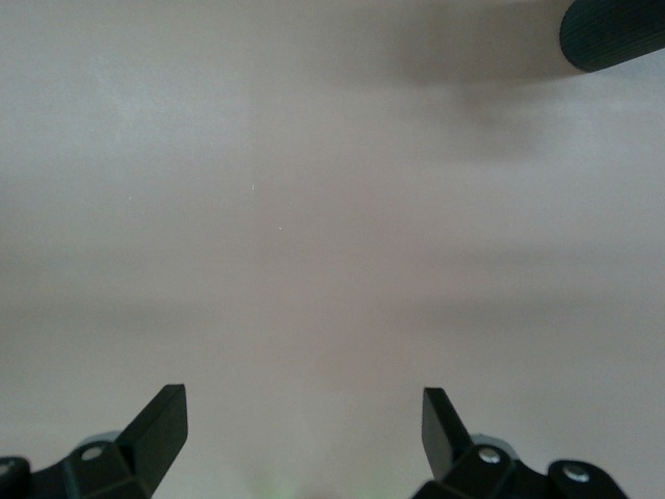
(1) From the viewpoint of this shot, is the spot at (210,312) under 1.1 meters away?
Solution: yep
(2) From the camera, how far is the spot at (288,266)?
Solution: 0.577 meters
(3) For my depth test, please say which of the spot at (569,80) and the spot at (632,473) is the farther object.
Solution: the spot at (632,473)
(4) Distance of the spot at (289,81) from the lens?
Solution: 0.524 meters
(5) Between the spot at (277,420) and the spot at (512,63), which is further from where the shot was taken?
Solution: the spot at (277,420)
